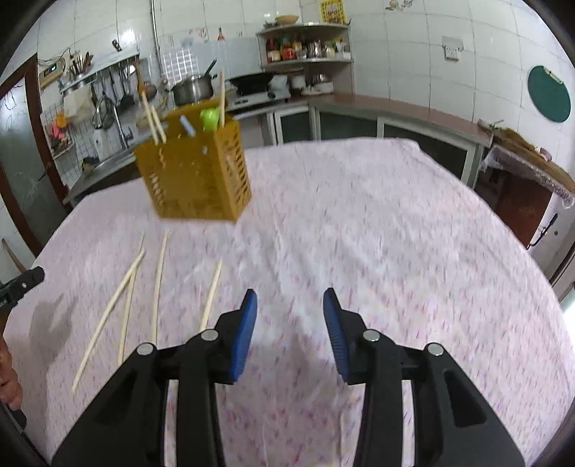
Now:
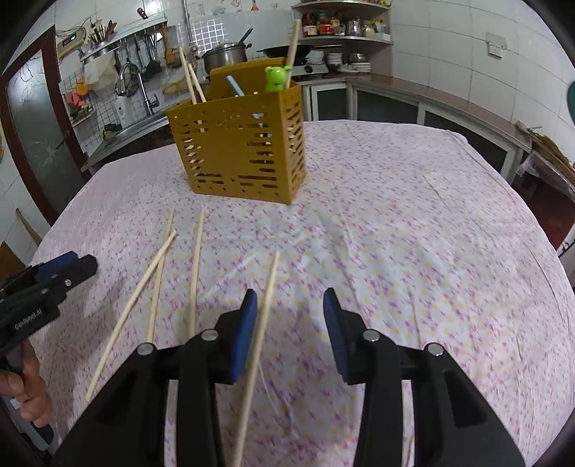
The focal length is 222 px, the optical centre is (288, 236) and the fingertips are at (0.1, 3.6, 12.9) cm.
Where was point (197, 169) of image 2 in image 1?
[162, 198]
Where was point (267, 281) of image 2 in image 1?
[211, 283]
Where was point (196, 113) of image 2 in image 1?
[155, 152]
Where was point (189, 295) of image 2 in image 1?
[153, 299]
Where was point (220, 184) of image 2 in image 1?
[179, 210]
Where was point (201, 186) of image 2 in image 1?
[165, 212]
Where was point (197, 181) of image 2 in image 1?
[162, 208]
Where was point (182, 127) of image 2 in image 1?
[147, 163]
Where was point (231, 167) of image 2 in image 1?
[186, 195]
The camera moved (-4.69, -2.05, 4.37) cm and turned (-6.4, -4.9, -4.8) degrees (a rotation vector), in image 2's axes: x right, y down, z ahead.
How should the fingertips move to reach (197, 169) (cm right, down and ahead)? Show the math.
In image 1: (162, 198)
Lens distortion: too large to triangulate
Estimated depth ≈ 26.8 cm
Right of the camera ≈ -12.0 cm
Down from the camera ≈ -8.8 cm
From the fingertips = (right, down, depth) - fingertips = (-12.0, -8.8, 26.8) - (0.1, 3.6, 12.9) = (-12.1, -12.4, 13.9) cm
Between the fingers? no
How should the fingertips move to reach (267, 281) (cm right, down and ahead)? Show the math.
In image 1: (211, 283)
Lens distortion: too large to triangulate
Estimated depth ≈ 19.0 cm
Right of the camera = (x - centre x) * depth / focal length = (267 - 288) * 19.0 / 222 = -1.8 cm
Down from the camera = (y - centre y) * depth / focal length = (281 - 236) * 19.0 / 222 = 3.9 cm
From the fingertips = (right, down, depth) - fingertips = (-1.8, 3.9, 19.0) - (0.1, 3.6, 12.9) = (-1.9, 0.3, 6.1) cm
Between the fingers? no
